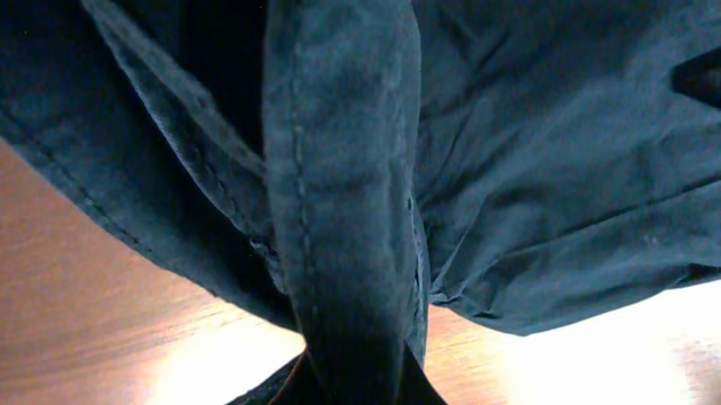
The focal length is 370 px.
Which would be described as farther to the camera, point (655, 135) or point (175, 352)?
point (175, 352)

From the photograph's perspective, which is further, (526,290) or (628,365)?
(628,365)

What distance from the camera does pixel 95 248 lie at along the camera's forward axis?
0.30 metres

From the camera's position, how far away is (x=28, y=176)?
11.25 inches

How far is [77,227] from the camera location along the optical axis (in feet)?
0.96

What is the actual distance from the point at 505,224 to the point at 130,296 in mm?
312

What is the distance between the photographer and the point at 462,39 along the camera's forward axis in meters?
0.25

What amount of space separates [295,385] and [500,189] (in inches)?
9.56

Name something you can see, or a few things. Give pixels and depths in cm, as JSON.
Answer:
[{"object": "shorts", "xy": [563, 169], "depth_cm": 26.7}, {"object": "table", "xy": [91, 304], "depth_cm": 30.9}]

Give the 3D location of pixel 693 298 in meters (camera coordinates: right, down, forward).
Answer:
(0.269, 0.078, 0.295)

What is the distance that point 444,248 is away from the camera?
274 millimetres

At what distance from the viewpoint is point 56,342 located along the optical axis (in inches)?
12.51

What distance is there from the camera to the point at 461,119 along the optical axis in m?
0.26

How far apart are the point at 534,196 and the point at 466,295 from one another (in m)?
0.09

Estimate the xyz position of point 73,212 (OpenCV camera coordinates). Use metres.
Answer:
(-0.232, 0.007, 0.291)

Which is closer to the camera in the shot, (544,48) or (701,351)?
(544,48)

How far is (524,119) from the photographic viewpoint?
25.6 centimetres

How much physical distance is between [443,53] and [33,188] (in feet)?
1.09
